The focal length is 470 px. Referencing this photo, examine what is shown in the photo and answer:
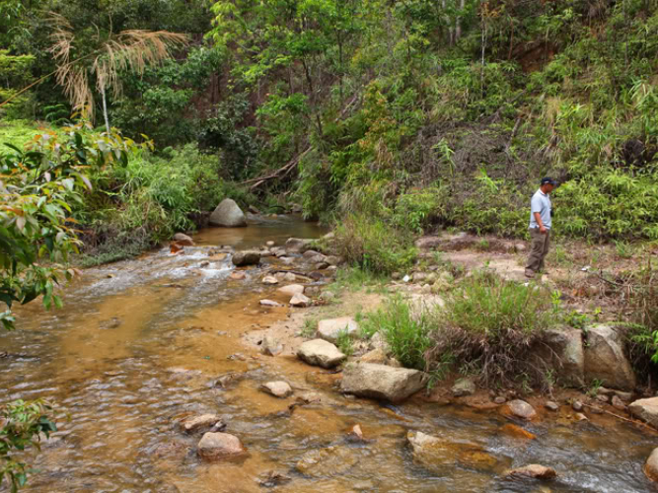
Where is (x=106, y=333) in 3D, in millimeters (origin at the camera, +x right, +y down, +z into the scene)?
(-2928, 1147, 6183)

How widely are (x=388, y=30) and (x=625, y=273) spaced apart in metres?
9.84

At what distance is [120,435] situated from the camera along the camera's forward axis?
3941 millimetres

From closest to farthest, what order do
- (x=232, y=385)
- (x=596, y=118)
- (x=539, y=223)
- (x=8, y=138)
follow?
(x=232, y=385) < (x=539, y=223) < (x=596, y=118) < (x=8, y=138)

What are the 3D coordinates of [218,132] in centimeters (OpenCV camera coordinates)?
(-417, -430, 1771)

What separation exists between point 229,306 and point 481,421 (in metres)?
4.33

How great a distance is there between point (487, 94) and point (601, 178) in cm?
456

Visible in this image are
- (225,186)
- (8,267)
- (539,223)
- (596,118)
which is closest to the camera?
(8,267)

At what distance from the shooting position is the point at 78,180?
6.73 ft

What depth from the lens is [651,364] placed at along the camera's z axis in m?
4.76

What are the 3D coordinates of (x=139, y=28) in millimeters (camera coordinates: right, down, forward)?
(-6537, -7545, 16233)

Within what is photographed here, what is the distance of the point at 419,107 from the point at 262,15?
4.96 meters

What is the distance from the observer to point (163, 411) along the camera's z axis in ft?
14.1

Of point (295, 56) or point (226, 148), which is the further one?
point (226, 148)

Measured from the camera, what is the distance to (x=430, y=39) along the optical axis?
14284mm

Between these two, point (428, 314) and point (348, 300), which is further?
point (348, 300)

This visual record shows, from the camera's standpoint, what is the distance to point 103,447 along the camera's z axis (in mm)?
3785

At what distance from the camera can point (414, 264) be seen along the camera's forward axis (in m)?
8.15

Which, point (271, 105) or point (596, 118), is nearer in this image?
point (596, 118)

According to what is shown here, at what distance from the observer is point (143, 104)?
15.7 meters

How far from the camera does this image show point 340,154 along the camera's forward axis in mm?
12505

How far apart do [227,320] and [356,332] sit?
6.54 feet

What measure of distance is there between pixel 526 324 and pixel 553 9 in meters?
11.3
